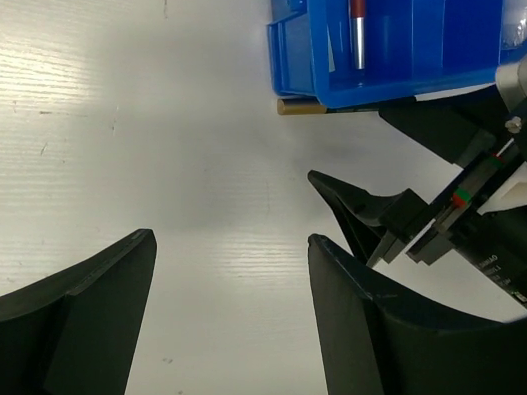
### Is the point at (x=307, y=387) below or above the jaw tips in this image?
below

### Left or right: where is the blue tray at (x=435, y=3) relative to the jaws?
right

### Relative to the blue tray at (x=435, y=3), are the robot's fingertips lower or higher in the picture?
lower

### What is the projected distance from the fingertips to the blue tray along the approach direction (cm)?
26.1 centimetres

